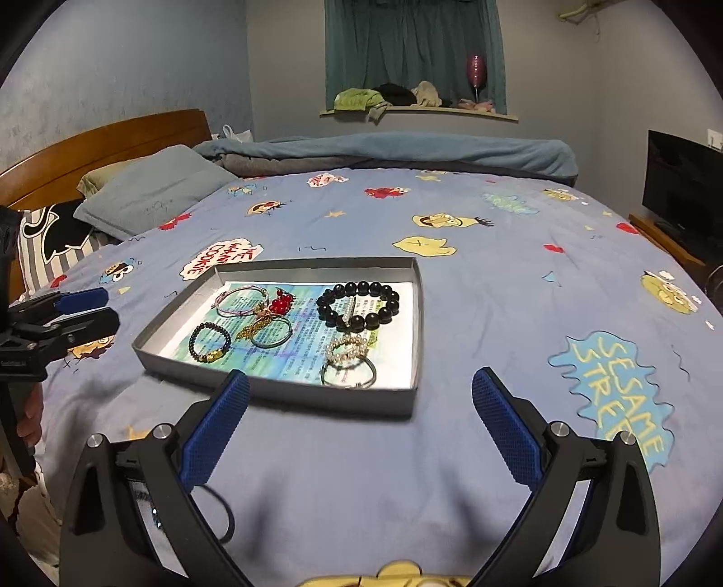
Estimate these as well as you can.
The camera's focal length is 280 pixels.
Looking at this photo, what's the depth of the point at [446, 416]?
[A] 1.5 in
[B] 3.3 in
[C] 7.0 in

[C]

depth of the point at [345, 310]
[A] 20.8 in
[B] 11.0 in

[B]

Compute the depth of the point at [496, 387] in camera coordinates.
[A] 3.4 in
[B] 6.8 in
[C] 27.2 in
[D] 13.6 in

[A]

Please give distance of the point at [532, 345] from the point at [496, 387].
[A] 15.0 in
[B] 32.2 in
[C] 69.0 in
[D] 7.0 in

[D]

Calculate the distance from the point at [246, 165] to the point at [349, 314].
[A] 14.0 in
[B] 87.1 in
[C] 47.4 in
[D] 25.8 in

[C]

